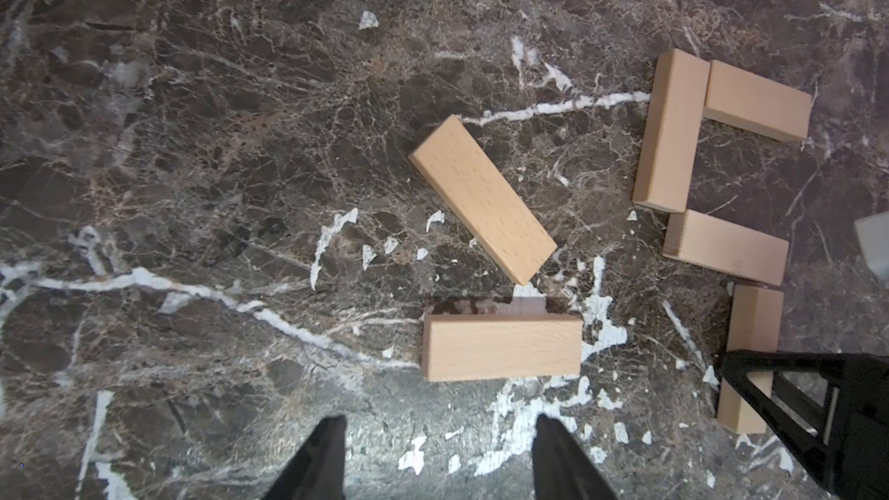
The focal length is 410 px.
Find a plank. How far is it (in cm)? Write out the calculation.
Pixel: (451, 160)
Edges: (430, 134), (538, 267)
Span in pixels = √((538 − 430)² + (267 − 134)²) = 171 px
True span ≈ 8.9 cm
Depth = focal length × true span ÷ span in pixels = 410 × 8.9 ÷ 171 = 21.3 cm
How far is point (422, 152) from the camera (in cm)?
20.3
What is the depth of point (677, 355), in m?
0.266
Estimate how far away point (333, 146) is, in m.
0.203
